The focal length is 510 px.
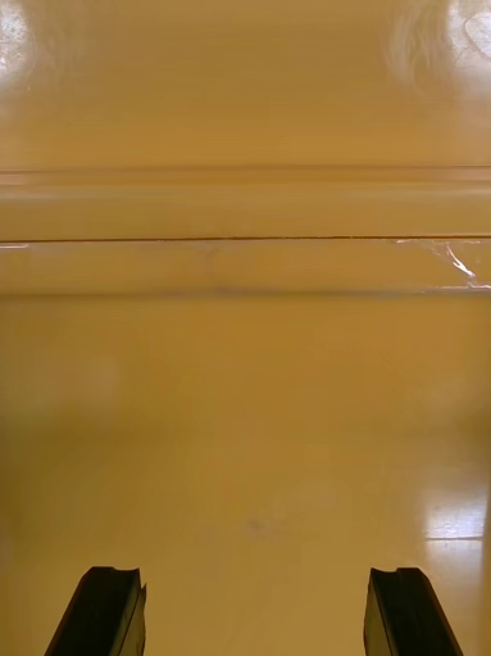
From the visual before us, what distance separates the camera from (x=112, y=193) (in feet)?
0.46

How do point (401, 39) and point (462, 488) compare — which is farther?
point (462, 488)

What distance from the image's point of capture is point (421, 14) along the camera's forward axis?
0.18 m

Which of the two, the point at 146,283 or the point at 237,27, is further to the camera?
the point at 237,27

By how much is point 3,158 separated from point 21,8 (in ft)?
0.17

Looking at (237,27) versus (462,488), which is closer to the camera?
(237,27)

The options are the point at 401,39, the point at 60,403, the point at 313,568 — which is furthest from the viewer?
the point at 313,568

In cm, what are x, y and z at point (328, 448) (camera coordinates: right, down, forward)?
(3.8, 5.5, 23.1)

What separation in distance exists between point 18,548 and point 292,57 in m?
0.26

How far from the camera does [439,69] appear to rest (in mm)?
186

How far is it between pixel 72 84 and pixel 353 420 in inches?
7.01

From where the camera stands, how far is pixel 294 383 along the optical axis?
0.22 metres

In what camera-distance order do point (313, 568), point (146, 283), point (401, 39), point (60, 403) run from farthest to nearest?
point (313, 568)
point (60, 403)
point (401, 39)
point (146, 283)

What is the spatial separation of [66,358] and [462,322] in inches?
6.75

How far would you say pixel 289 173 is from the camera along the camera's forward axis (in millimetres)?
197

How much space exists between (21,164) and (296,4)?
12.0cm

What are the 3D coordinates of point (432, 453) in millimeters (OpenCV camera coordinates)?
(86, 58, 230)

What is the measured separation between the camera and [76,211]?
0.14 metres

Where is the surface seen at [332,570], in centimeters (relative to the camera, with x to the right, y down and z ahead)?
(4.4, 12.2, 25.0)

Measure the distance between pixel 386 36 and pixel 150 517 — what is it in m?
0.23

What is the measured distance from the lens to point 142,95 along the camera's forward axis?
191 mm

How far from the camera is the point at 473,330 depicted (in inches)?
8.40

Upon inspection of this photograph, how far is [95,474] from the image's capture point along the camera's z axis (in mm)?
238
